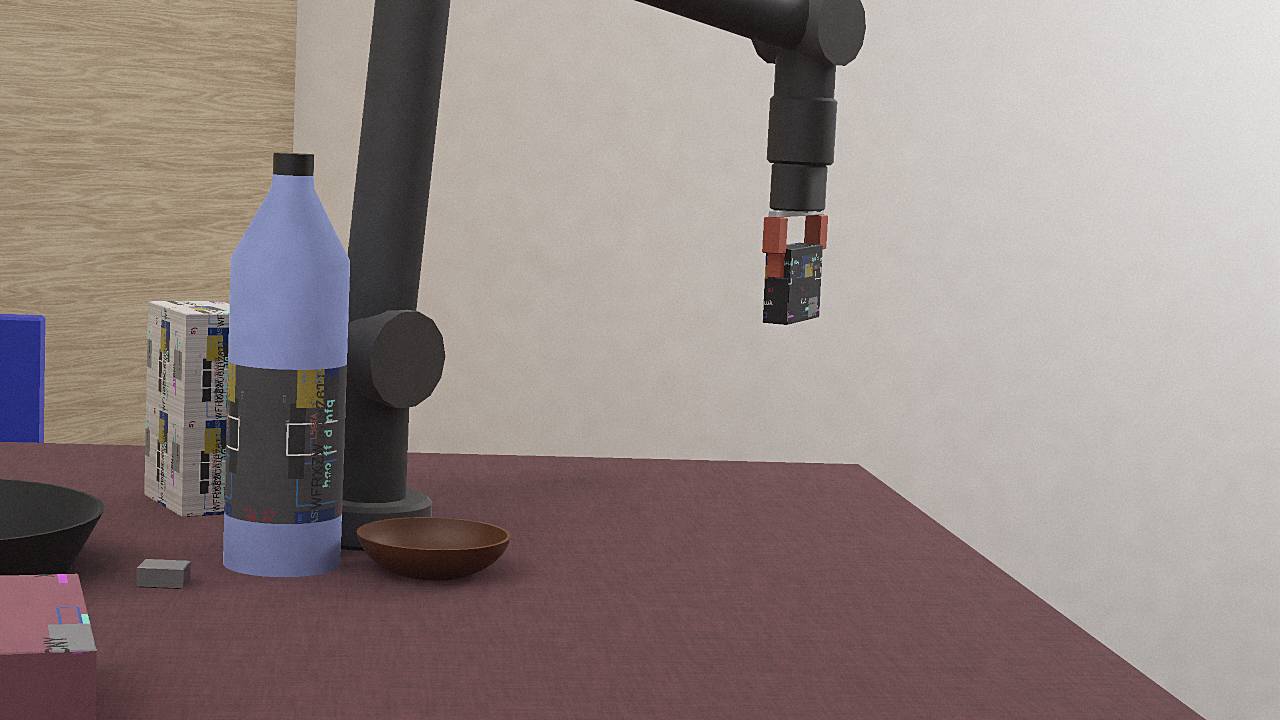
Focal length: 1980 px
What distance separates the box seen at column 794, row 286 from the bottle seen at column 286, row 383? Tell me briefly.
About 66 cm apart.
Camera-to-bowl seen at column 433, row 538 range? Tell me briefly.
Maybe 155 cm.
The box seen at column 794, row 286 or the bottle seen at column 286, row 383: which one is farther away from the camera? Tell me briefly.
the box
